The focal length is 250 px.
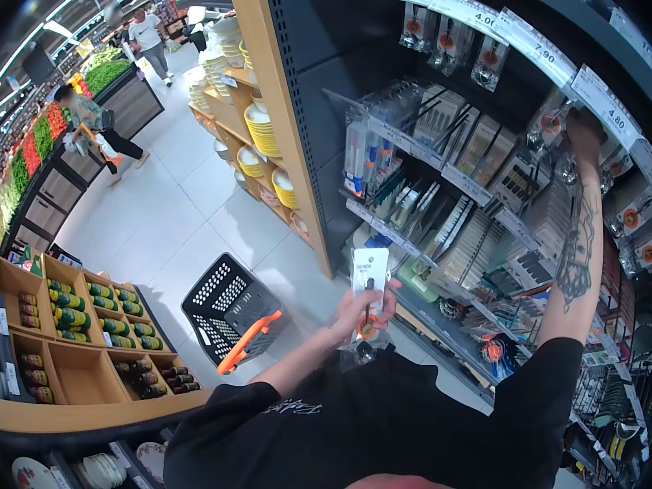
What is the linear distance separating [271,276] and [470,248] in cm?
123.2

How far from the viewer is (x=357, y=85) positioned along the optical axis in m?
0.51

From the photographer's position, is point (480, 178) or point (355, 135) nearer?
point (355, 135)

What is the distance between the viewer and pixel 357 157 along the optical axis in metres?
0.61

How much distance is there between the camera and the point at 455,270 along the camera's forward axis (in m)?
0.75

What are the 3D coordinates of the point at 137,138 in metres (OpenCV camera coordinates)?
(-2.446, -1.416, 2.381)

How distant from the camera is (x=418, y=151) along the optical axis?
0.42 meters

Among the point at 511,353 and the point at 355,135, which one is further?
the point at 511,353

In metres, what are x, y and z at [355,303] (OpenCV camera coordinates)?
(0.042, 0.086, 0.358)

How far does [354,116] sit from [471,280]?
0.60m

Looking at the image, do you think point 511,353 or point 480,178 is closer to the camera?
point 480,178

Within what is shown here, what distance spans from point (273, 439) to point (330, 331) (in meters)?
0.19

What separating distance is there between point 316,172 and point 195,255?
4.954 ft

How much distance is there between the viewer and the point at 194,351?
60.06 inches

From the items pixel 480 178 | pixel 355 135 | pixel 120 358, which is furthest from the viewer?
pixel 120 358

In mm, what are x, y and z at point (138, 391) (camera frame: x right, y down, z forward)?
(-1059, 808, 928)

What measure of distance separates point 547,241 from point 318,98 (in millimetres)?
575

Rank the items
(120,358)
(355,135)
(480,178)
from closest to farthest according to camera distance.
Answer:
(355,135) < (480,178) < (120,358)

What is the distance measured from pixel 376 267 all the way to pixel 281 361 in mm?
222

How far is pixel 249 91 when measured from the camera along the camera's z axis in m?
0.71

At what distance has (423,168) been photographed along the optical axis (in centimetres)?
82.4

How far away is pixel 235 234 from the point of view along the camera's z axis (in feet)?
5.90

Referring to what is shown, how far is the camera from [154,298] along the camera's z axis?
167.1 centimetres
